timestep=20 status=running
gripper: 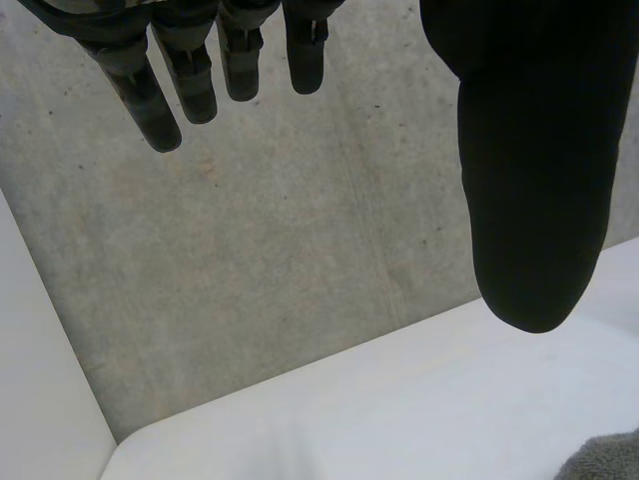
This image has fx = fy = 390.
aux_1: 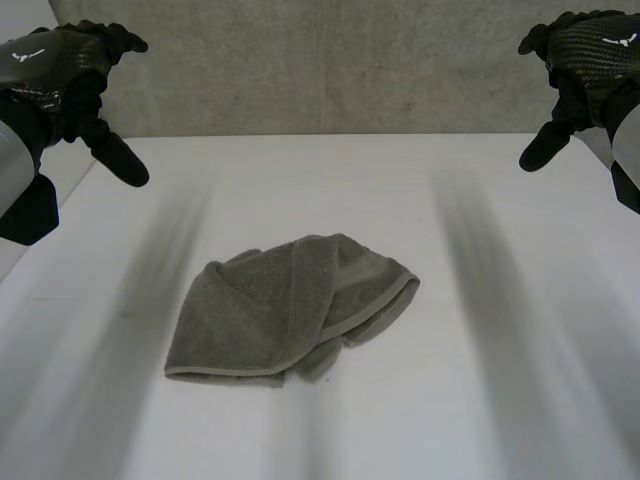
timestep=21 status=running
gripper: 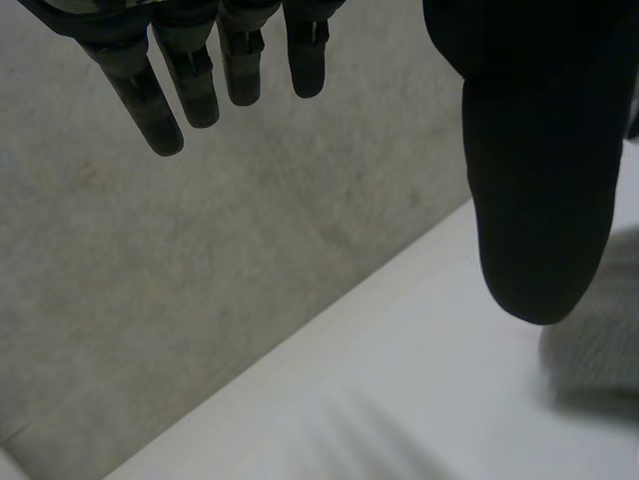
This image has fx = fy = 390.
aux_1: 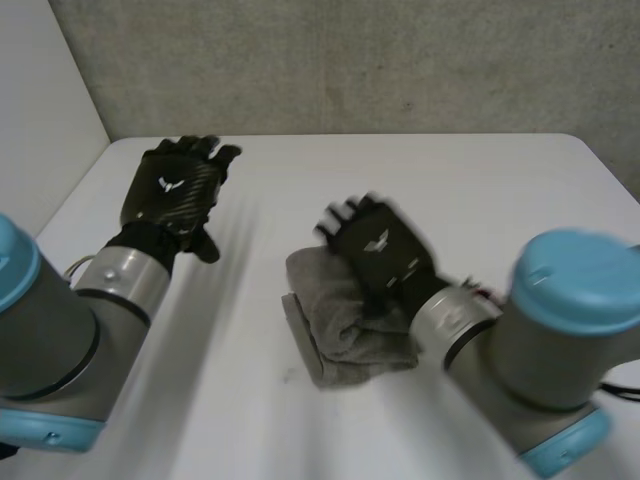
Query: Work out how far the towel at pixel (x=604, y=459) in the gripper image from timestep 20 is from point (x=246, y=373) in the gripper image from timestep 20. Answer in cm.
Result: 55.3 centimetres.
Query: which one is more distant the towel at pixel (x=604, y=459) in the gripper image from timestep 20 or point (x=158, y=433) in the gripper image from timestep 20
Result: Point (x=158, y=433) in the gripper image from timestep 20.
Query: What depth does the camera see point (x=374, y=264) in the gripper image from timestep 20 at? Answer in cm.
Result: 75.8 centimetres.
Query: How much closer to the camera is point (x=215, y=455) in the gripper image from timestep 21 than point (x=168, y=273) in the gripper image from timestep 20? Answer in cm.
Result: 22.0 centimetres.
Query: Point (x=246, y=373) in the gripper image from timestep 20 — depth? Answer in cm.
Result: 73.9 centimetres.
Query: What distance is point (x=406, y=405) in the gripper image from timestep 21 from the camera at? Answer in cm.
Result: 35.0 centimetres.
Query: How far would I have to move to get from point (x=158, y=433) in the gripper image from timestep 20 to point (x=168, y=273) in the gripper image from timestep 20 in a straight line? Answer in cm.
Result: 27.8 centimetres.
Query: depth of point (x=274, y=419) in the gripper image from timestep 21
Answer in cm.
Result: 46.6 centimetres.
